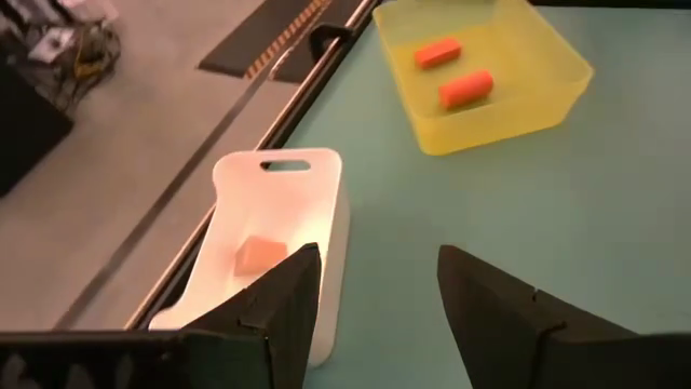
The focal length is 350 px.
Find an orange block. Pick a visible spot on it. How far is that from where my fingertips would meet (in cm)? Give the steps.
Where the fingertips would meet: pixel (381, 259), depth ~ 11.0 cm
Orange block: pixel (443, 52), depth ~ 49.0 cm
Forward = object depth - fingertip depth = 49.0 - 11.0 = 38.0 cm
Right of the fingertips ~ 12.3 cm
Down from the fingertips ~ -22.4 cm
Total distance = sqrt(forward**2 + right**2 + down**2) = sqrt(38.0**2 + 12.3**2 + (-22.4)**2) = 45.8 cm
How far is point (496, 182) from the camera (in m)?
0.376
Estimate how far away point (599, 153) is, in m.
0.369
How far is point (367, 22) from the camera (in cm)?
59.0
